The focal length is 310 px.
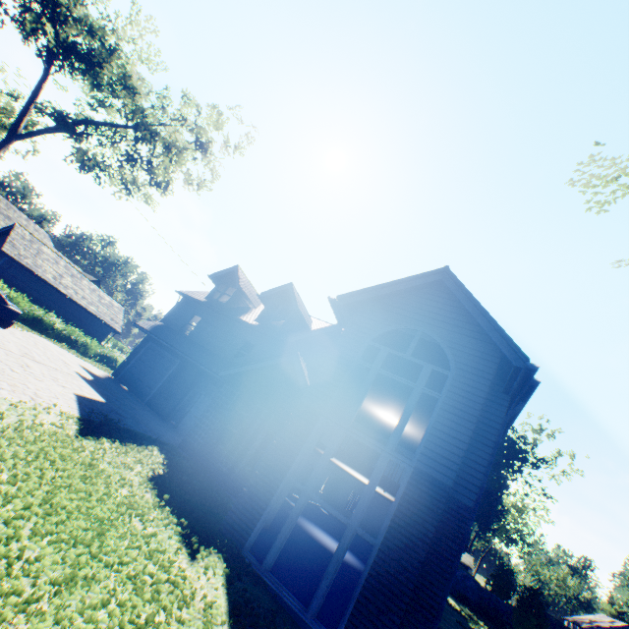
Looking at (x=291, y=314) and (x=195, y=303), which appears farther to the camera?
(x=195, y=303)

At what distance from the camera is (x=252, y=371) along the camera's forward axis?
14203 millimetres

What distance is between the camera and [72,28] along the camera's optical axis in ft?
54.3

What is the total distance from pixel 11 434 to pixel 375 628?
8.14 m

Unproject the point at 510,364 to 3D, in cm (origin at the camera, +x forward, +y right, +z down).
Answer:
(774, 483, 122)

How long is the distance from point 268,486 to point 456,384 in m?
5.25

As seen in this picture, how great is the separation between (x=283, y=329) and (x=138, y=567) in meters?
14.1

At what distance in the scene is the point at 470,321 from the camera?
8664 mm

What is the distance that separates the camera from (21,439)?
6.79 m

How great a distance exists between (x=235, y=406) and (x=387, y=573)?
8756 millimetres

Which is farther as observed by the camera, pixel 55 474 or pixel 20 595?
pixel 55 474

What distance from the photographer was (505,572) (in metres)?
50.8

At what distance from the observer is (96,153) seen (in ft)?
63.2

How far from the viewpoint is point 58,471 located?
21.1 ft

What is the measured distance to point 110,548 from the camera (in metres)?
5.19

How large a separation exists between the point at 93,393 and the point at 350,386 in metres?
10.1

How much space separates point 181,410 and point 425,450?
52.7ft

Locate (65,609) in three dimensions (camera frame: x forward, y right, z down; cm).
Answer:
(379, -300, 356)

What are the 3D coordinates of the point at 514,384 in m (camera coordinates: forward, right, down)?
(7.93, 5.05, 1.77)

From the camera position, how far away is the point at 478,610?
32688mm

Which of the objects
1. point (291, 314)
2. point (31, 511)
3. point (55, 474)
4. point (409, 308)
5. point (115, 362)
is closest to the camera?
point (31, 511)

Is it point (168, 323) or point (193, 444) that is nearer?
point (193, 444)

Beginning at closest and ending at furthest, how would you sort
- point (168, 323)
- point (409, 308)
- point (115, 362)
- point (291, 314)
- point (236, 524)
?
point (236, 524), point (409, 308), point (291, 314), point (168, 323), point (115, 362)
